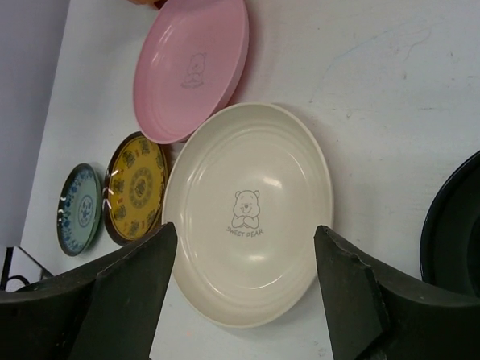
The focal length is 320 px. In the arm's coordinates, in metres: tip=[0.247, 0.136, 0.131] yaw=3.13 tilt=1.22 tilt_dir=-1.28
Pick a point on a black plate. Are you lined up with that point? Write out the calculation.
Black plate: at (474, 233)
Spot straight below the gripper: (345, 246)
Offset right in the image ≈ 0.083 m
Offset up in the image ≈ 0.003 m
Image right, in the arm's axes = (cos(yaw), sin(yaw)) = (cos(3.13), sin(3.13)) = (-1.000, 0.012)
Image up, in the arm's axes = (-sin(yaw), cos(yaw)) = (-0.012, -1.000)
Move = offset right × image right + offset up × image up = 0.083 × (-1.000, 0.012) + 0.003 × (-0.012, -1.000) = (-0.083, -0.002) m
Goal = tip + move = (0.247, 0.136) + (-0.083, -0.002) = (0.164, 0.134) m
Length of the move = √((-0.083)² + (-0.002)²) = 0.083 m
Lined up (within 0.02 m)? 0.083 ≥ 0.02, so no
